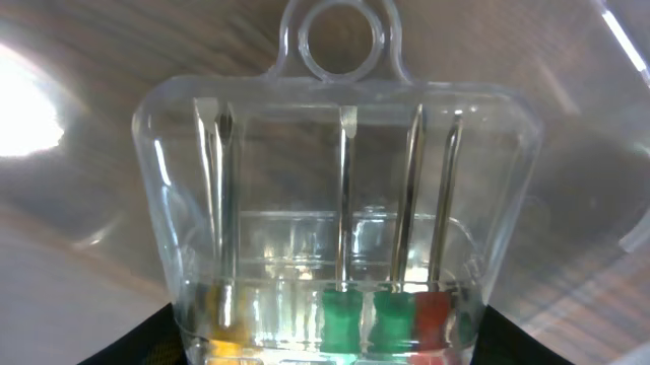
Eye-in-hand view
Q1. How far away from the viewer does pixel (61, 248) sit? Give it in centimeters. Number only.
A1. 11.7

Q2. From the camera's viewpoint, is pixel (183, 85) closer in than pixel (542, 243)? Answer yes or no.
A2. yes

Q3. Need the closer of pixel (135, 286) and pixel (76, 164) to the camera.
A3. pixel (76, 164)

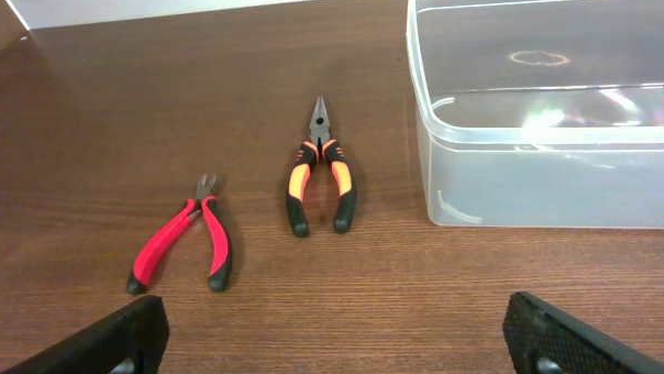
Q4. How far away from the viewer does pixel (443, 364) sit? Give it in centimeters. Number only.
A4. 19.7

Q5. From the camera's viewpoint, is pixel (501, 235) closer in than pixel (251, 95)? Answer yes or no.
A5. yes

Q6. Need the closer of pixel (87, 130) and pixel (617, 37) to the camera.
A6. pixel (617, 37)

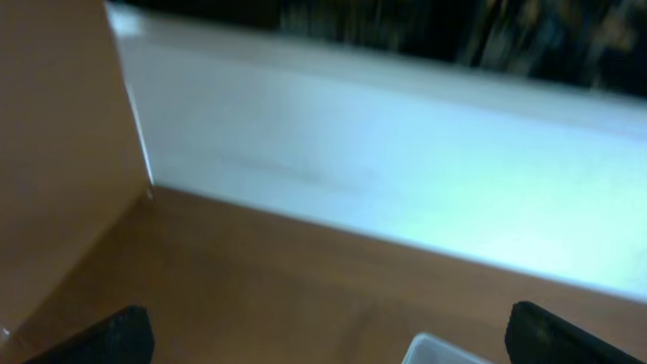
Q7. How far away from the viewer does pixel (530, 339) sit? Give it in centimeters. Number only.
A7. 8.3

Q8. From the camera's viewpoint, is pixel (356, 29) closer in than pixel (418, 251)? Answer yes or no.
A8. yes

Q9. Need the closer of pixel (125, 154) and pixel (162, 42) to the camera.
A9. pixel (162, 42)

